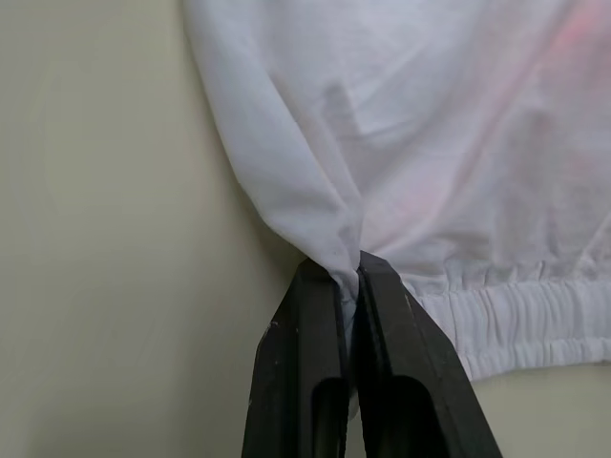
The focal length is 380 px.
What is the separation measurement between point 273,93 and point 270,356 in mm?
52

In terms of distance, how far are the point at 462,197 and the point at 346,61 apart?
0.048 metres

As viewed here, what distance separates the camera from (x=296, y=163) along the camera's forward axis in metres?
0.076

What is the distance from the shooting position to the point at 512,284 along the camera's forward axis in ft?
0.357

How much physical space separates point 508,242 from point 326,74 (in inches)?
2.76

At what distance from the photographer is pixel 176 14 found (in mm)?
94

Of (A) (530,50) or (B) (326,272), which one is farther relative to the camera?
(A) (530,50)

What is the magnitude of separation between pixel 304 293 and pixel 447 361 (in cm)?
2.7

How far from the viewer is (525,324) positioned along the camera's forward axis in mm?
107

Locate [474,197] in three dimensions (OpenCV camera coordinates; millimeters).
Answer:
(47, -9, 104)

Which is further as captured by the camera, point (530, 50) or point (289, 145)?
point (530, 50)

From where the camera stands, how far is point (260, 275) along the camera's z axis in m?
0.095

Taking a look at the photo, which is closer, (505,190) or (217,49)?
(217,49)

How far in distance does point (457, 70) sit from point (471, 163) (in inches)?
1.03

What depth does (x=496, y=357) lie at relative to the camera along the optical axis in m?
0.103

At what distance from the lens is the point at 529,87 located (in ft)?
0.370

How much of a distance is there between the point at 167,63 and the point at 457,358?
0.092 m

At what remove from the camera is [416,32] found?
0.320 feet

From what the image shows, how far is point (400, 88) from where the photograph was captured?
0.314ft

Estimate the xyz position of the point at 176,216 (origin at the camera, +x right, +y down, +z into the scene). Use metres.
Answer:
(-0.031, -0.003, 0.090)

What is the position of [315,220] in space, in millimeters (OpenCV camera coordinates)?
(2, -2, 76)
